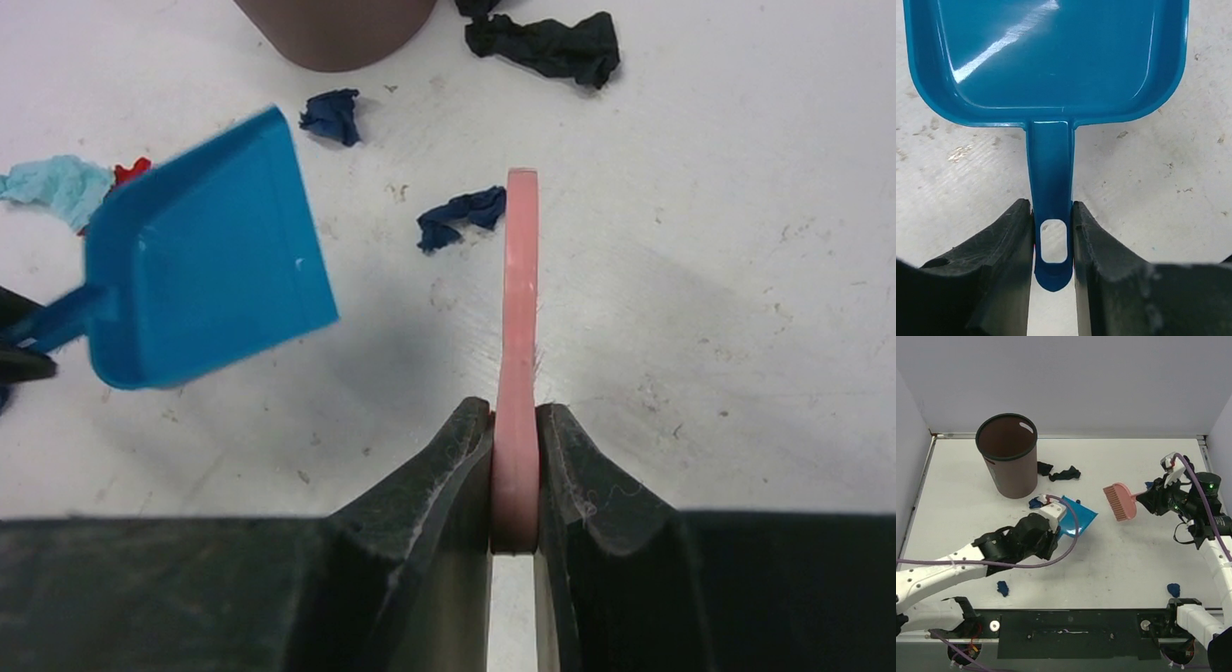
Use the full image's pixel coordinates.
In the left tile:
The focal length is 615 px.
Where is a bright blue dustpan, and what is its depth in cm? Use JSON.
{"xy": [201, 261], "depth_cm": 29.4}
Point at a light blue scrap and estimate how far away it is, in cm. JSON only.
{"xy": [52, 184], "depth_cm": 49.1}
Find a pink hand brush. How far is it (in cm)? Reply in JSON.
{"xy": [520, 283], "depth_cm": 17.4}
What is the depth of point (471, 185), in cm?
43.7
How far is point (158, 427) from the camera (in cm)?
42.3
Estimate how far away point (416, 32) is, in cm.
49.2
